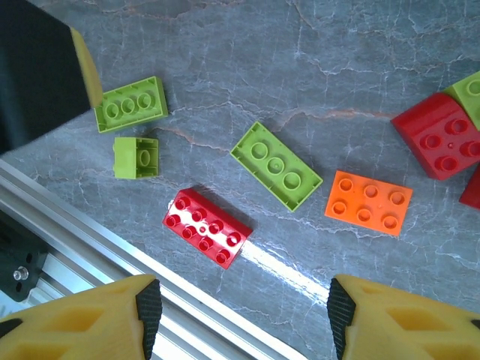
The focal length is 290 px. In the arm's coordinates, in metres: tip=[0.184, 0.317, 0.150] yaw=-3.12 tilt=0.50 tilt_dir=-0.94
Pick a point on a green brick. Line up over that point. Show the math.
Green brick: pixel (262, 154)
Spot straight below the gripper: (297, 215)
Error right in the image: about -0.024 m
Error up in the image: about 0.047 m
Image right, in the arm's axes = (cos(yaw), sin(yaw)) = (cos(-3.12), sin(-3.12)) = (-1.000, -0.022)
Image up, in the arm's axes = (-sin(yaw), cos(yaw)) = (0.022, -1.000)
Move = error right * image right + error up * image up = -0.024 * (-1.000, -0.022) + 0.047 * (0.022, -1.000) = (0.025, -0.046) m
New position = tip + move = (0.184, 0.317) + (0.025, -0.046) = (0.209, 0.271) m
Distance to move = sqrt(0.025^2 + (-0.046)^2) = 0.052 m
Lined up to begin with (within 0.02 m)? 0.052 >= 0.02, so no
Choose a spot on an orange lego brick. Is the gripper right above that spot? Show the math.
Orange lego brick: pixel (372, 204)
Spot straight below the gripper: (297, 215)
Error right in the image: about 0.050 m
Error up in the image: about 0.013 m
Image right, in the arm's axes = (cos(yaw), sin(yaw)) = (cos(-3.12), sin(-3.12)) = (-1.000, -0.022)
Image up, in the arm's axes = (-sin(yaw), cos(yaw)) = (0.022, -1.000)
Move = error right * image right + error up * image up = 0.050 * (-1.000, -0.022) + 0.013 * (0.022, -1.000) = (-0.050, -0.014) m
New position = tip + move = (0.184, 0.317) + (-0.050, -0.014) = (0.134, 0.303) m
Distance to move = sqrt((-0.050)^2 + (-0.014)^2) = 0.052 m
Lined up (within 0.02 m)? 0.052 >= 0.02, so no
